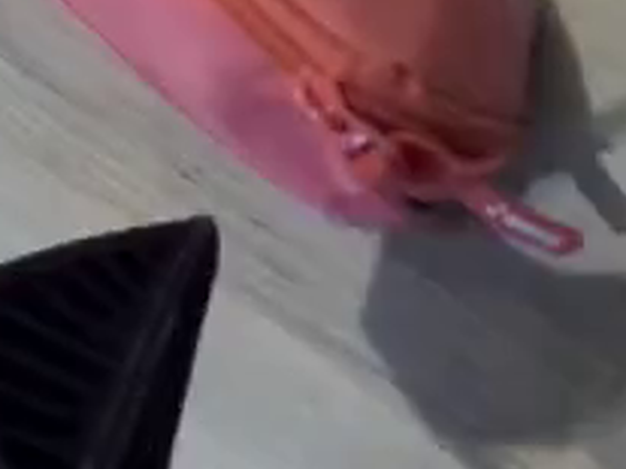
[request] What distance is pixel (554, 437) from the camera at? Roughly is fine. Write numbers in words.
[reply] twenty-eight centimetres
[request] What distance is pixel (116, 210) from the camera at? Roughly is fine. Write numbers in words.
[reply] thirty-two centimetres
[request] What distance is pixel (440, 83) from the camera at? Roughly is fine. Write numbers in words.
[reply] twenty-one centimetres
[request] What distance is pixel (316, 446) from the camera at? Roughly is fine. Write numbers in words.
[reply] thirty-one centimetres
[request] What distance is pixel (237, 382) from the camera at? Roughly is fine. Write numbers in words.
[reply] thirty-one centimetres
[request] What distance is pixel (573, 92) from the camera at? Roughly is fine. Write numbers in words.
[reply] twenty-six centimetres
